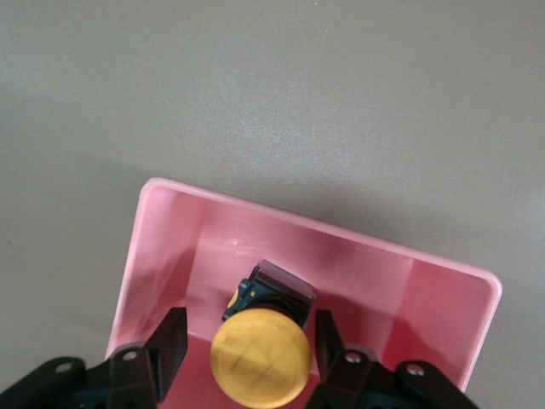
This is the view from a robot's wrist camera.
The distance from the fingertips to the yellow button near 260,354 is 45 millimetres.
